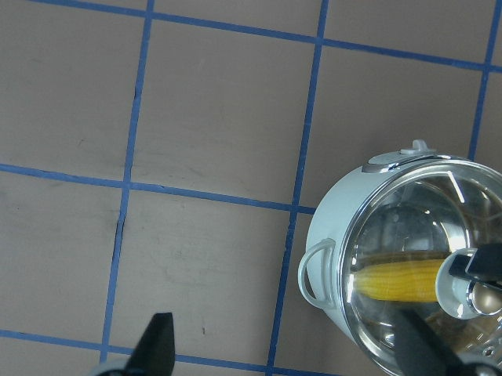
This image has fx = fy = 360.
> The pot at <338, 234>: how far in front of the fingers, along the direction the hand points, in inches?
About 8.4 in
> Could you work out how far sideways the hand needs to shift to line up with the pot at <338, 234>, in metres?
Right by 0.075 m
